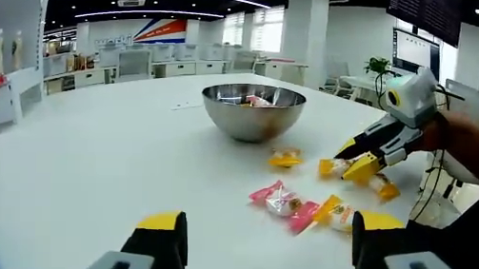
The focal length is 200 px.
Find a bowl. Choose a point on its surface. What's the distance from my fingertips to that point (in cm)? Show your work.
Where the fingertips would meet: pixel (266, 195), depth ~ 12.4 cm
Bowl: pixel (246, 124), depth ~ 31.1 cm
Ahead = object depth - fingertip depth = 31.1 - 12.4 = 18.7 cm
Right of the fingertips ~ -3.5 cm
Down from the fingertips ~ -4.2 cm
Straight-line distance = sqrt(ahead**2 + right**2 + down**2) = sqrt(18.7**2 + (-3.5)**2 + (-4.2)**2) = 19.5 cm
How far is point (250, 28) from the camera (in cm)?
591.2
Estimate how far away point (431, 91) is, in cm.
22.0
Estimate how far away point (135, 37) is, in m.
5.640
